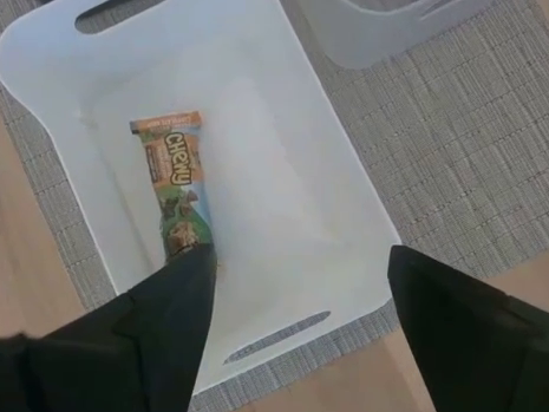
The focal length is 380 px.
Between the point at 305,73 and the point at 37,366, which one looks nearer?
the point at 37,366

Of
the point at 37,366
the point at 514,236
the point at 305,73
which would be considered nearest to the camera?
the point at 37,366

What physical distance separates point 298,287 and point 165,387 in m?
0.175

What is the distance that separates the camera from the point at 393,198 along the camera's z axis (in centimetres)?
25.0

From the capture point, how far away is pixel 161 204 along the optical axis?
9.11 inches

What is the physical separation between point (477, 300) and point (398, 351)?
18.7cm

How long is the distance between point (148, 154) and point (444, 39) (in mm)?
209

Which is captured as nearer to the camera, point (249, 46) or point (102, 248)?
point (102, 248)

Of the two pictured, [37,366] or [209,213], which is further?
[209,213]

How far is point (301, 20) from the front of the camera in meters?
0.263

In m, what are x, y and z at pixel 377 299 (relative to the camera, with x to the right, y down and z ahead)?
(0.044, 0.040, 0.165)

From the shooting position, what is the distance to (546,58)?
255 millimetres

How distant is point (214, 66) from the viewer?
25.7 cm

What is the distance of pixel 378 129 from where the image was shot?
0.255 metres

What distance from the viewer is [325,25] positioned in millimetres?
235

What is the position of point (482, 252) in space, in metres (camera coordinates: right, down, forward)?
(0.132, 0.029, 0.246)

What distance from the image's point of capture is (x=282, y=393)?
9.50 inches

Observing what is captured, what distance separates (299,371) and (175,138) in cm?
16.6

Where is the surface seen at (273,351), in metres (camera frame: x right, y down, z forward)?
(-0.001, 0.065, 0.172)

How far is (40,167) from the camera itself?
259 millimetres

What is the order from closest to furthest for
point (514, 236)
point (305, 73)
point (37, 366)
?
1. point (37, 366)
2. point (305, 73)
3. point (514, 236)

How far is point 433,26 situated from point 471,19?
0.045 meters

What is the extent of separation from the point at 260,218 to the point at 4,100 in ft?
0.660
